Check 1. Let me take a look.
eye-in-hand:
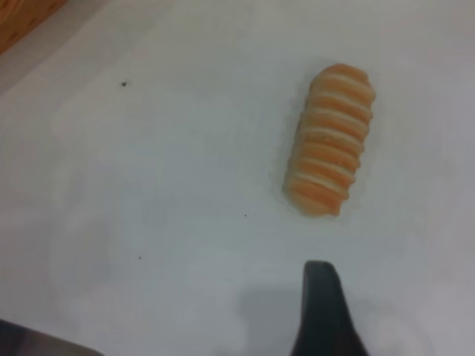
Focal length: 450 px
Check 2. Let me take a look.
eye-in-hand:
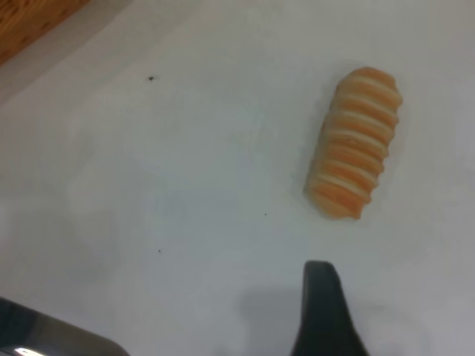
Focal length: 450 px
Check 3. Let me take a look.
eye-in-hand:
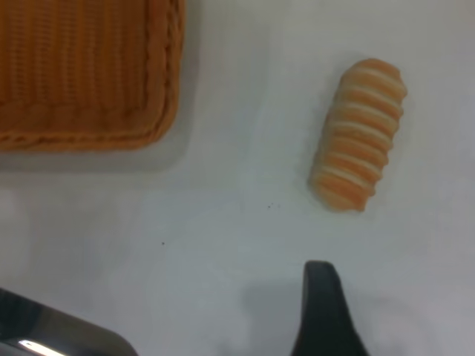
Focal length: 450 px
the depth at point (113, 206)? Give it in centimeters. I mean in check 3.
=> 42.1 centimetres
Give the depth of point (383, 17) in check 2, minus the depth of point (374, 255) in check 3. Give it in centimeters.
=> 6.2 centimetres
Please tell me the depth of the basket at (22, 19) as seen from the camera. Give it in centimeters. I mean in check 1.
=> 41.8 centimetres
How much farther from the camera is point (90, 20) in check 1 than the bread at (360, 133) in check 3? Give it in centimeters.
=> 7.4 centimetres
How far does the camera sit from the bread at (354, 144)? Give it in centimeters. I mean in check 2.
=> 39.6 centimetres
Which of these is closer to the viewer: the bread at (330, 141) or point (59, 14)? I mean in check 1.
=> the bread at (330, 141)
